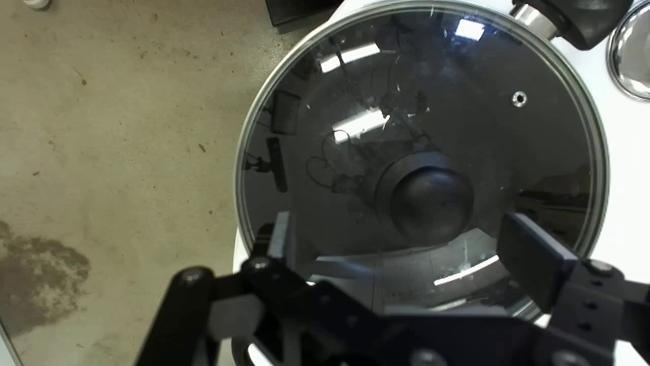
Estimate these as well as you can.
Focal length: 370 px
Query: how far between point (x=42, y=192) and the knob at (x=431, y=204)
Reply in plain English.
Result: That's roughly 136.2 cm.
